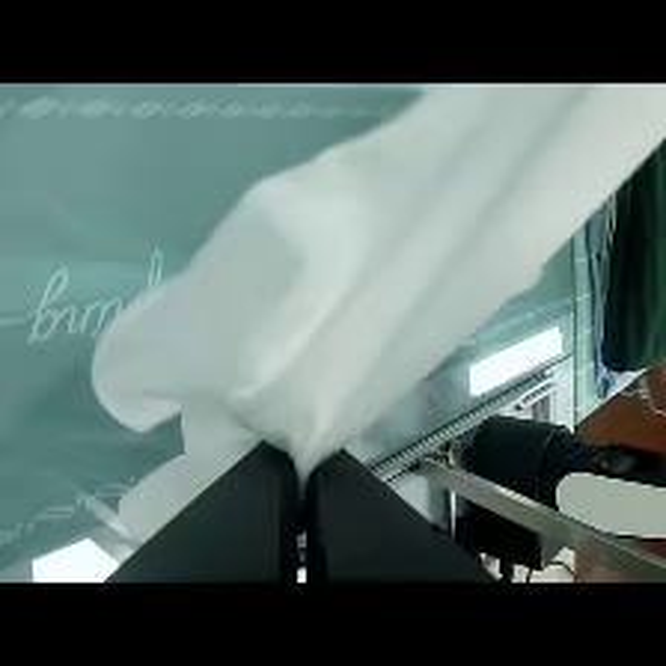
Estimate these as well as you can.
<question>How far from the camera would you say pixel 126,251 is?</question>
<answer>Roughly 437mm from the viewpoint.</answer>
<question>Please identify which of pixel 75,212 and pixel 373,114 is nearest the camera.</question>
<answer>Pixel 75,212, I think.</answer>
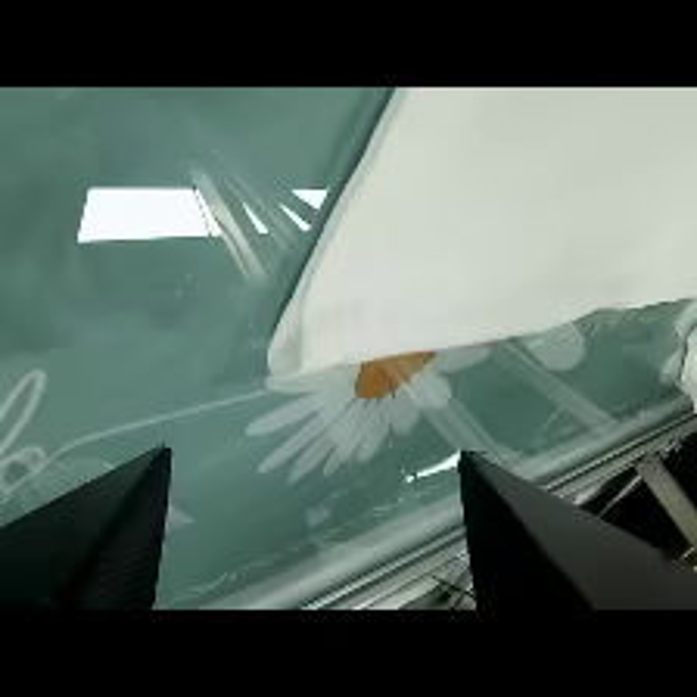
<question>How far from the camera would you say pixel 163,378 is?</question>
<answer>Roughly 200mm from the viewpoint.</answer>
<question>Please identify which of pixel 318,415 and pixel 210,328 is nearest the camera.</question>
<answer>Pixel 210,328, I think.</answer>
